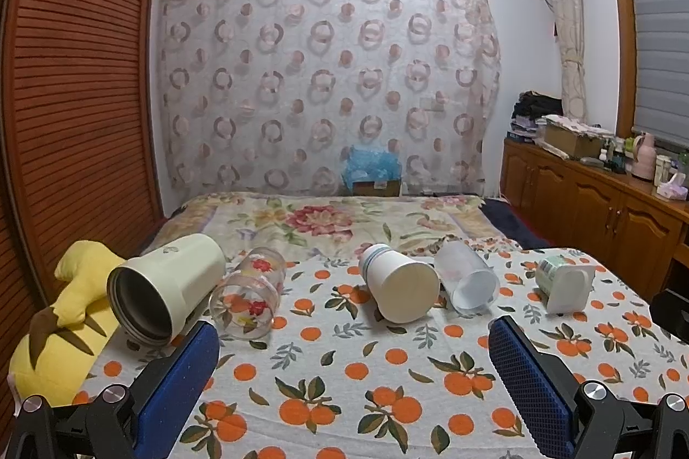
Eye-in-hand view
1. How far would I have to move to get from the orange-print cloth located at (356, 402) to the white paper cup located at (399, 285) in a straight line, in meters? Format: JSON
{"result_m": 0.125}
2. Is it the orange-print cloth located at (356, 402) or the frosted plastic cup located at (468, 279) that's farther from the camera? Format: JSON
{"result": "frosted plastic cup"}
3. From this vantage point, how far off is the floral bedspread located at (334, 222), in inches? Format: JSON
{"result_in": 51.8}
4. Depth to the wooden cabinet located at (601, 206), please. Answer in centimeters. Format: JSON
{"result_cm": 132.6}
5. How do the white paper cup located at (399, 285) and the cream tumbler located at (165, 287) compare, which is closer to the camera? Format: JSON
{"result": "cream tumbler"}
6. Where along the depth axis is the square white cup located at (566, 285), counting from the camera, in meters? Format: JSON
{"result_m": 0.335}
